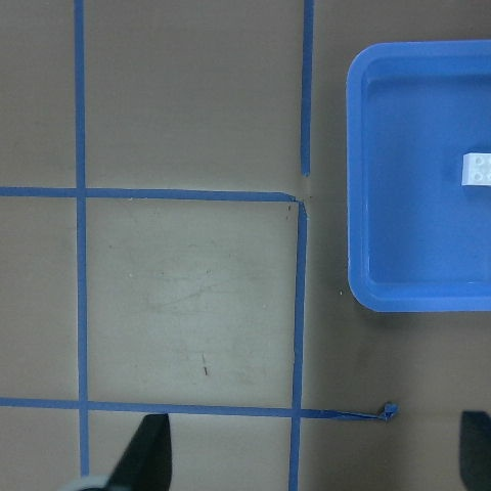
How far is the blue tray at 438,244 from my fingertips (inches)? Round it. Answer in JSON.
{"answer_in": 15}
